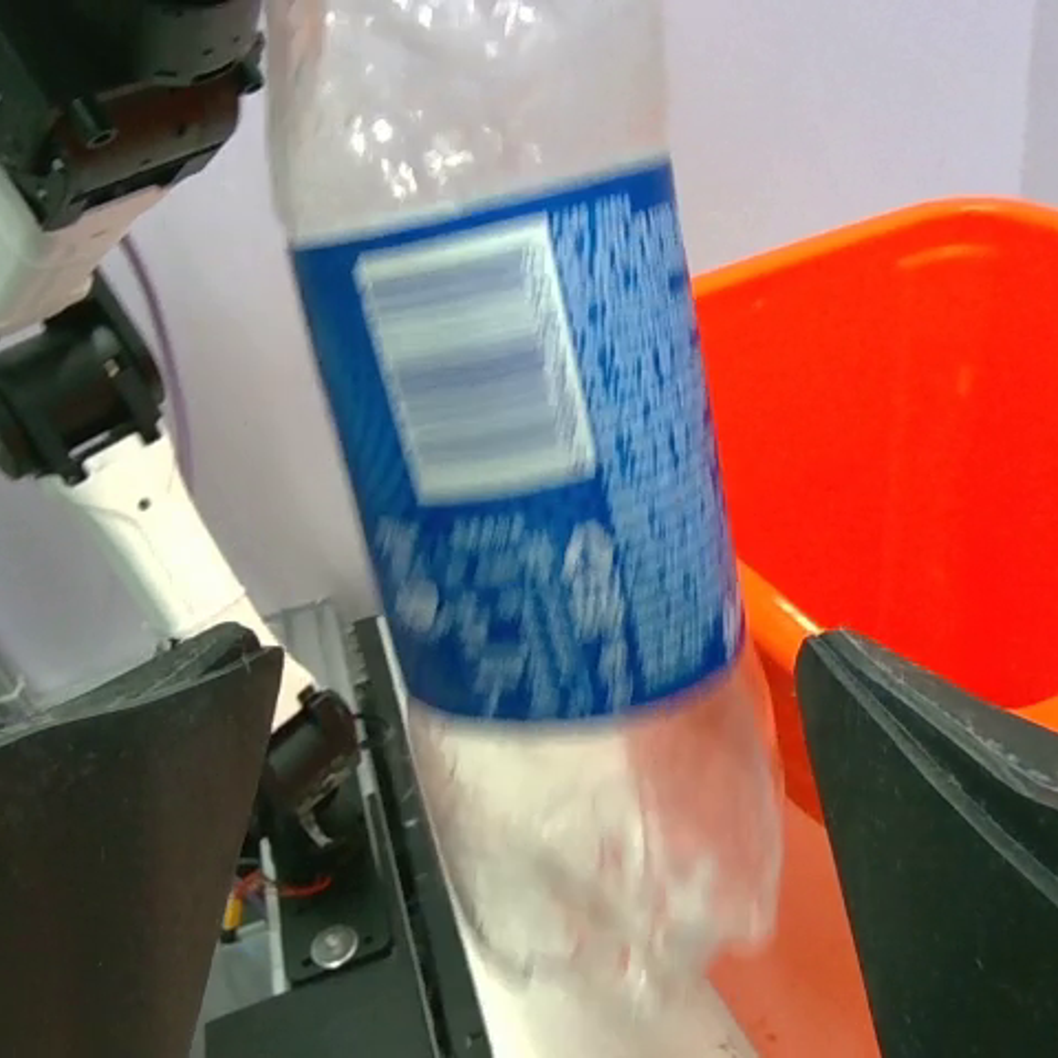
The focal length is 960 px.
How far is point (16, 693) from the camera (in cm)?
83.4
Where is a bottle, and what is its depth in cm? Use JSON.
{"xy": [466, 111], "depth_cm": 11.3}
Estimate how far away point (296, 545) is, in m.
0.878
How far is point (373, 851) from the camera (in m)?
0.672
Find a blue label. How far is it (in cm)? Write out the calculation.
Location: (499, 318)
Edge pixels: (480, 210), (600, 714)
Span in pixels = √((600 - 480)² + (714 - 210)²) = 518 px
Physical span ≈ 6.9 cm
Distance = focal length · physical span / span in pixels = 960 · 6.9 / 518 = 12.8 cm
